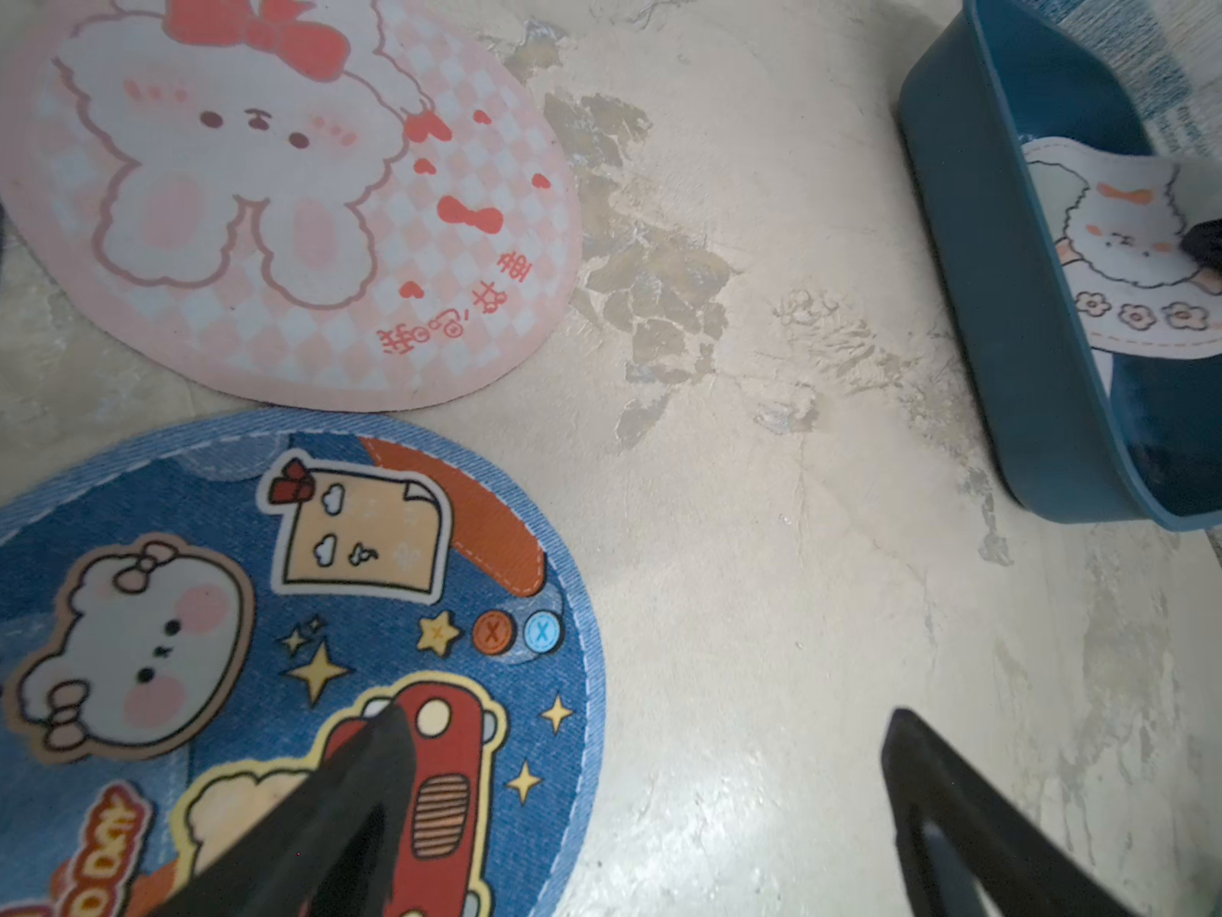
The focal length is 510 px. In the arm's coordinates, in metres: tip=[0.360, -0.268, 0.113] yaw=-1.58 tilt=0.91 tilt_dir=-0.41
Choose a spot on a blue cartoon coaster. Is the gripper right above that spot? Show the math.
Blue cartoon coaster: at (269, 575)
Where the gripper would land: (541, 696)
Error right in the image ≈ -0.081 m
Error up in the image ≈ 0.033 m
Image right, in the arm's axes = (cos(yaw), sin(yaw)) = (cos(-1.58), sin(-1.58)) = (-0.009, -1.000)
Image up, in the arm's axes = (-sin(yaw), cos(yaw)) = (1.000, -0.009)
Move = error right × image right + error up × image up = -0.081 × (-0.009, -1.000) + 0.033 × (1.000, -0.009) = (0.034, 0.081) m
New position = tip + move = (0.360, -0.268) + (0.034, 0.081) = (0.394, -0.187) m
Distance to move = √(0.034² + 0.081²) = 0.088 m
Lined up (within 0.02 m)? 0.088 ≥ 0.02, so no
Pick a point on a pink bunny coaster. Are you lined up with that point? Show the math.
Pink bunny coaster: at (1120, 205)
Where the gripper would land: (541, 696)
Error right in the image ≈ 0.351 m
Error up in the image ≈ 0.272 m
Image right, in the arm's axes = (cos(yaw), sin(yaw)) = (cos(-1.58), sin(-1.58)) = (-0.009, -1.000)
Image up, in the arm's axes = (-sin(yaw), cos(yaw)) = (1.000, -0.009)
Move = error right × image right + error up × image up = 0.351 × (-0.009, -1.000) + 0.272 × (1.000, -0.009) = (0.269, -0.353) m
New position = tip + move = (0.360, -0.268) + (0.269, -0.353) = (0.629, -0.621) m
Distance to move = √(0.269² + (-0.353)²) = 0.444 m
Lined up (within 0.02 m)? 0.444 ≥ 0.02, so no
